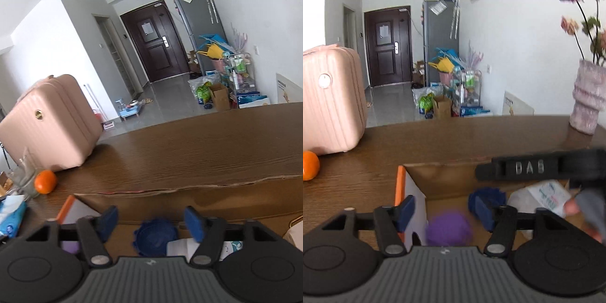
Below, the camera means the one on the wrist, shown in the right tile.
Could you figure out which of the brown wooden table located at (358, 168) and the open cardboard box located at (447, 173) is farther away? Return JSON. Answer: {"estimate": "brown wooden table"}
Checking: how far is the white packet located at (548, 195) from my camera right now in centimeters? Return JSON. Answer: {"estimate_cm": 20.4}
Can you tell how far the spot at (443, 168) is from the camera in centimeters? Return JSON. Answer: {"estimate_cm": 22.9}
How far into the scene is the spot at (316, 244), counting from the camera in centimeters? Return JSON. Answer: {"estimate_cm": 4.7}
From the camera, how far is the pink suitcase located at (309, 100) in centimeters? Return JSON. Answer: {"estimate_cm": 24.7}
